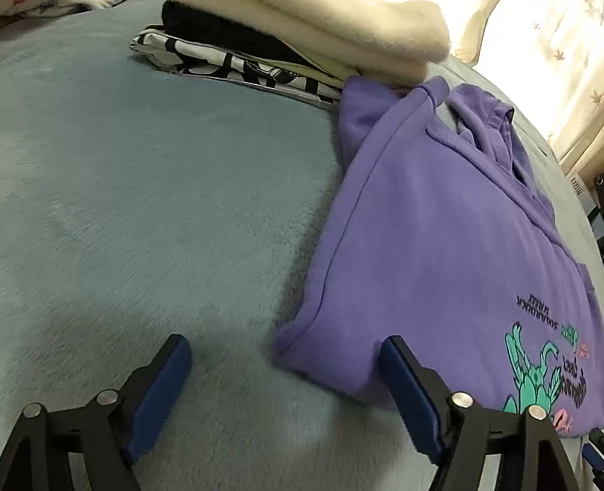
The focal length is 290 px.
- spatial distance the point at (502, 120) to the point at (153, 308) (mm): 552
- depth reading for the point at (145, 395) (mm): 66
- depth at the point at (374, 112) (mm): 219
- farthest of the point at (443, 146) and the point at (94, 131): point at (443, 146)
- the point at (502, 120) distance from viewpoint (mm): 380
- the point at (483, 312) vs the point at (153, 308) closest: point at (153, 308)
